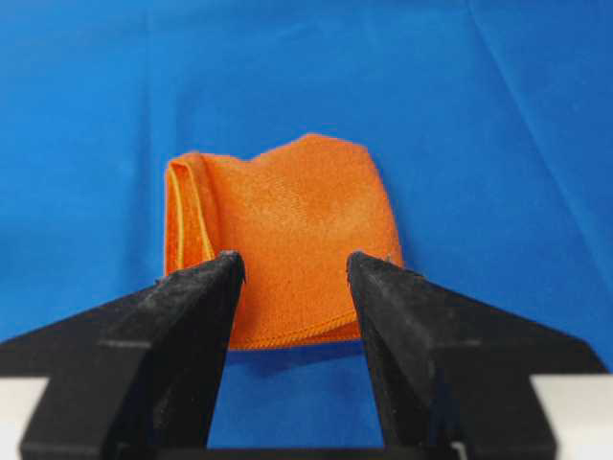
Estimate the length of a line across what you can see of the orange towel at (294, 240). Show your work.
Actual size ≈ 14.0 cm
Edge pixels: (166, 257), (395, 228)
Size in pixels = √((395 - 166)² + (257 - 228)²) = 231 px
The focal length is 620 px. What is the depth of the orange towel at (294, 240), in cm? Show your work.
Distance = focal length · actual size / size in pixels = 620 · 14.0 / 231 = 37.6 cm
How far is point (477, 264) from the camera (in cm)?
37.9
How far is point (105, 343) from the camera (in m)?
0.09
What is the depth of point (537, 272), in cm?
37.4
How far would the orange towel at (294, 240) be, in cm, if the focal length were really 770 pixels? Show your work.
Distance = focal length · actual size / size in pixels = 770 · 14.0 / 231 = 46.7 cm
